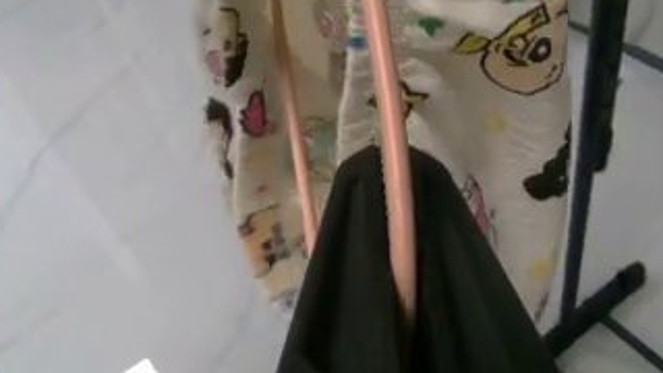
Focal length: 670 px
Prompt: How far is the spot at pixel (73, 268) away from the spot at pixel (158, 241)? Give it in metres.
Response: 0.21

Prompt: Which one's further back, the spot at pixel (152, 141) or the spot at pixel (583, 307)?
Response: spot at pixel (152, 141)

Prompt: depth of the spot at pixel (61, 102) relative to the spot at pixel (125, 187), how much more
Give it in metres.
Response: 0.29

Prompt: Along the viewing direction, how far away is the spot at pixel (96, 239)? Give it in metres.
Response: 1.61

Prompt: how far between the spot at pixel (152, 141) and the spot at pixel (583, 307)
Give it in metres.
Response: 1.16

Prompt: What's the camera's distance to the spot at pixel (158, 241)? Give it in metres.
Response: 1.57

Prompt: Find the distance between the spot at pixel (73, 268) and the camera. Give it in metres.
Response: 1.56

